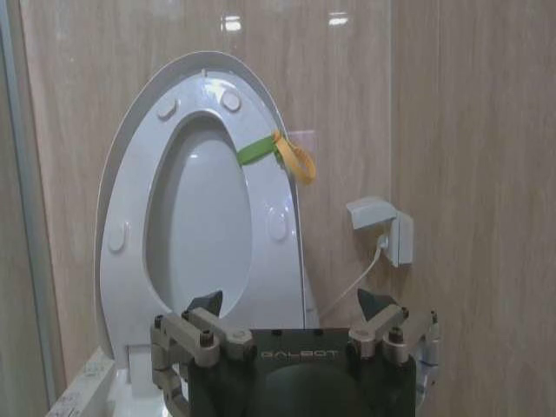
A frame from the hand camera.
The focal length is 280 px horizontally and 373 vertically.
Pixel (332, 220) has a depth from the camera of 87.3 centimetres.
Looking at pixel (74, 279) and pixel (142, 181), the one further back is pixel (74, 279).
A straight line from pixel (142, 181) to pixel (332, 220) would be 54.3 centimetres long.
The distance between the lens and pixel (156, 154) is 55.7 centimetres.
The depth of pixel (125, 228) is 52.5 centimetres.
Of pixel (247, 301) and pixel (536, 210), the camera is farther from pixel (247, 301).
The distance of pixel (125, 228) from pixel (536, 210) is about 64.8 centimetres.
